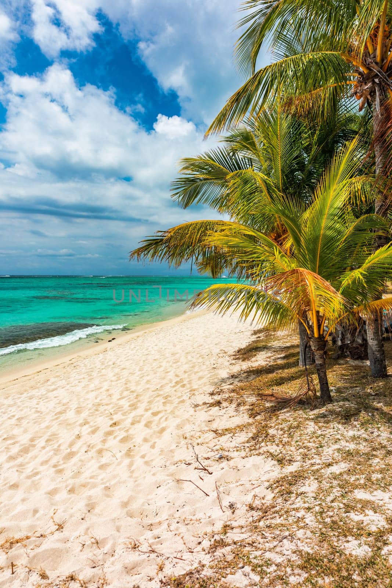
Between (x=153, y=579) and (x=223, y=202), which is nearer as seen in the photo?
(x=153, y=579)

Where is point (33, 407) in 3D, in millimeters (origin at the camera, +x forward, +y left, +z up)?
(5570, 3142, -2200)

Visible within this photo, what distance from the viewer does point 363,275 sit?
3.18 metres

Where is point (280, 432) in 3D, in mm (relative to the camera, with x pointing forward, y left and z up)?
(3434, -1008, -1654)

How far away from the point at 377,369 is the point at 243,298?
2.57 metres

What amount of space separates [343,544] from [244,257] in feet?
10.2

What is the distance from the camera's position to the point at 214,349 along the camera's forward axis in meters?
8.93

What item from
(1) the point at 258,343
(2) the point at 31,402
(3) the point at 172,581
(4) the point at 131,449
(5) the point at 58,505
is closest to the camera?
(3) the point at 172,581

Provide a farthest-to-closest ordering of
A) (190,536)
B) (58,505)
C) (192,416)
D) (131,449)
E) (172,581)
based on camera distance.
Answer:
(192,416), (131,449), (58,505), (190,536), (172,581)

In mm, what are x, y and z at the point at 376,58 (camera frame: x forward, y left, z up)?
(4043, -2528, 3299)

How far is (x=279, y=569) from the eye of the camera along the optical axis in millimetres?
1716

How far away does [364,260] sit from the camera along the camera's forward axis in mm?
3508

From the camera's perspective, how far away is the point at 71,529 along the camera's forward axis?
8.23 feet

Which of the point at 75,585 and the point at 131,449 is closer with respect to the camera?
the point at 75,585

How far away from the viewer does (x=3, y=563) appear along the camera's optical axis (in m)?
2.20

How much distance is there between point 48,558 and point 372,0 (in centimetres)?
638

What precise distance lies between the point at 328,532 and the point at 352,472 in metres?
0.76

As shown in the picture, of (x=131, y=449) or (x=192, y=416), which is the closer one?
(x=131, y=449)

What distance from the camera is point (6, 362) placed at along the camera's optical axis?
10180 mm

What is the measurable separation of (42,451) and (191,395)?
247 centimetres

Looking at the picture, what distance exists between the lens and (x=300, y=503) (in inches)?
87.8

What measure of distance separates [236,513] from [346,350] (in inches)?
174

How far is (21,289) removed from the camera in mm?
53469
